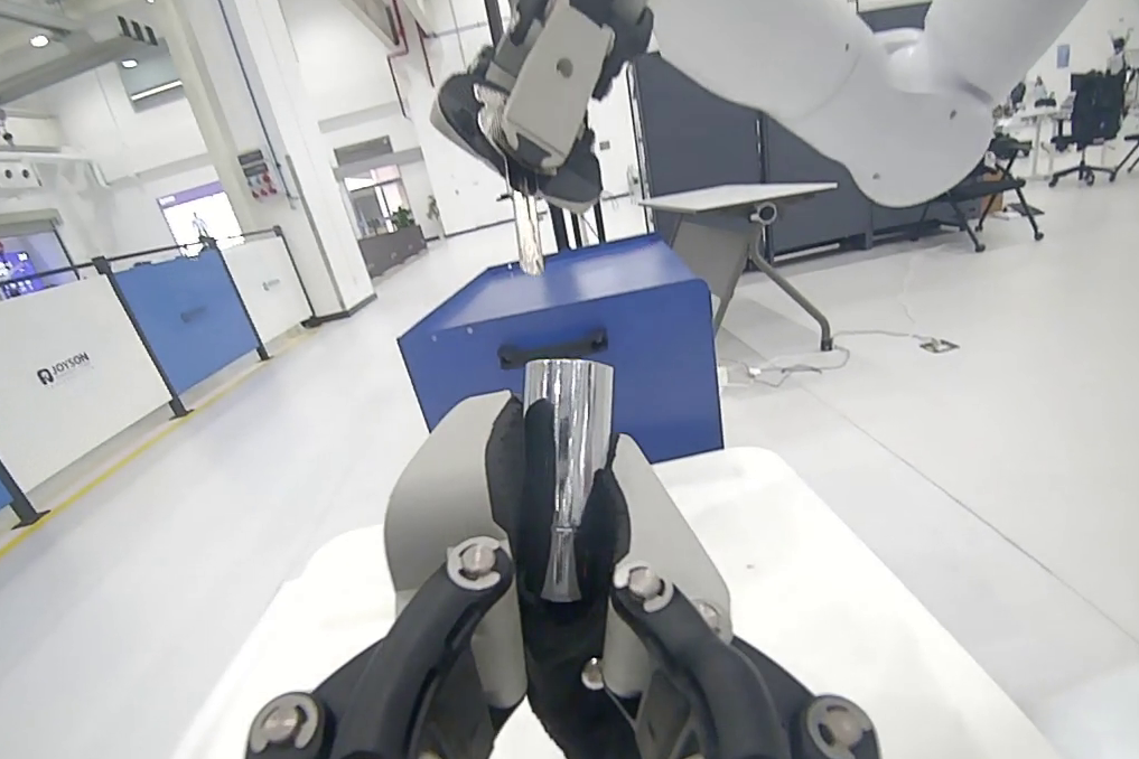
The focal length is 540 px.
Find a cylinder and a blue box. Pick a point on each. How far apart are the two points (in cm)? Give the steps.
Cylinder: pixel (577, 390), depth ≈ 11.4 cm
Blue box: pixel (622, 303), depth ≈ 66.4 cm
Difference in the image plane ≈ 18.1 cm
Depth difference = 66.4 - 11.4 = 55.0 cm
Distance = √(difference in the image plane² + depth difference²) = √(18.1² + 55.0²) = 57.9 cm
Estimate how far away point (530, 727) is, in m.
0.391
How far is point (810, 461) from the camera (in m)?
1.769
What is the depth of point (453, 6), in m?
5.849
